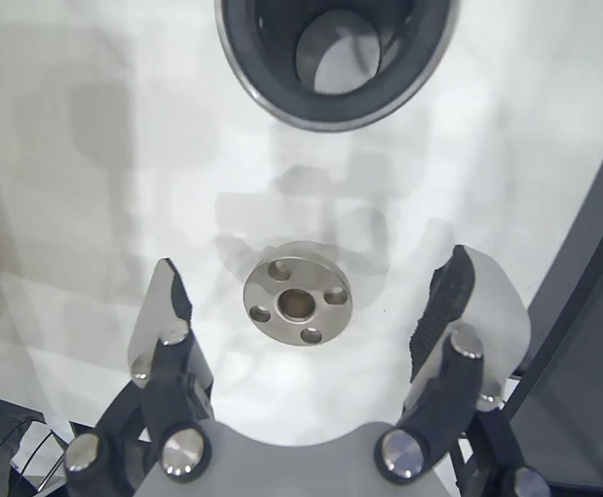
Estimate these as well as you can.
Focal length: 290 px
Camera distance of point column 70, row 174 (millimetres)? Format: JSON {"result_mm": 156}
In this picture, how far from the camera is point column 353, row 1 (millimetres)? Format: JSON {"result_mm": 99}
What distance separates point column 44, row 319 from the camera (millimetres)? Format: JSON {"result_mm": 210}
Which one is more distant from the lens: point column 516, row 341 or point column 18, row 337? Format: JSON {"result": "point column 18, row 337"}
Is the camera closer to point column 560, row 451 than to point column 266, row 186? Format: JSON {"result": false}
